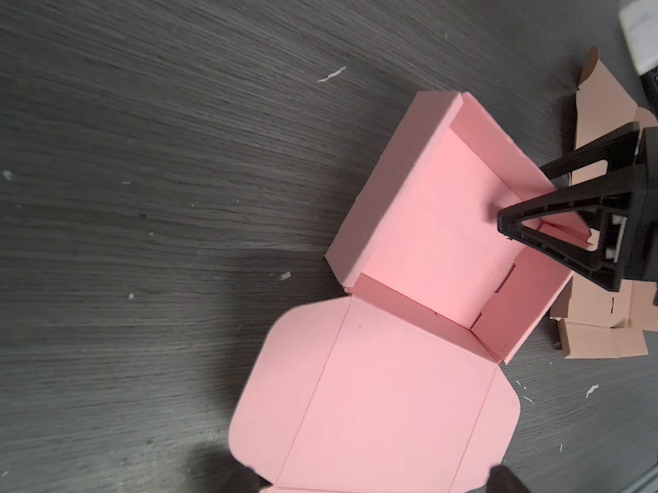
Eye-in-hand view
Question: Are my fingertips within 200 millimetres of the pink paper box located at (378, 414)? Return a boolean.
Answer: True

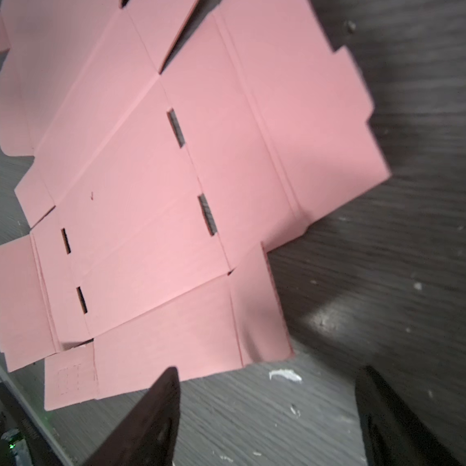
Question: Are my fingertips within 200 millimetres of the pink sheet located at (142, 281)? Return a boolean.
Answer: True

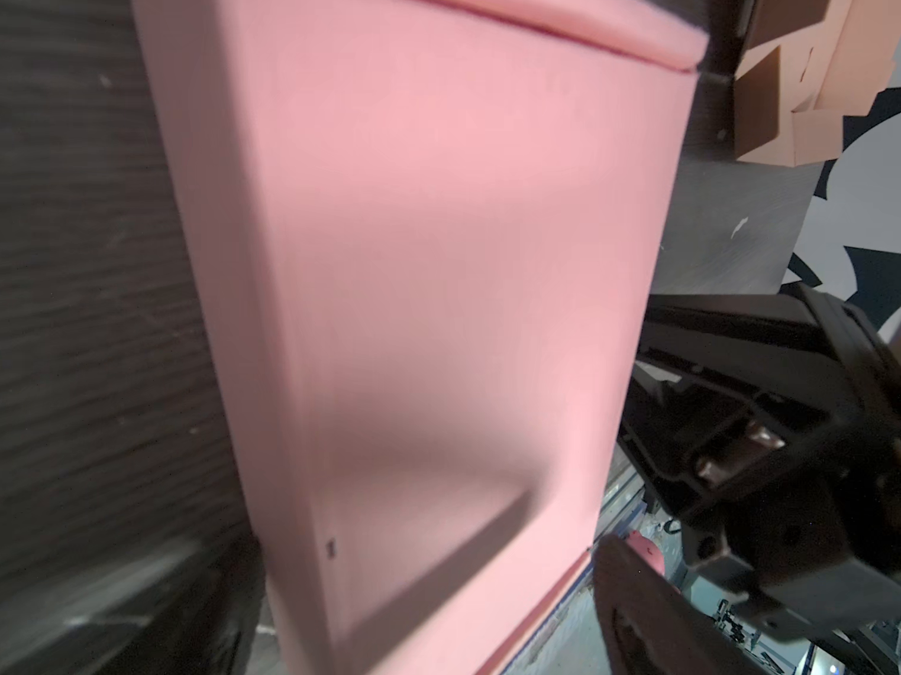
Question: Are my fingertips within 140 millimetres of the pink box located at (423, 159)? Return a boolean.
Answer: True

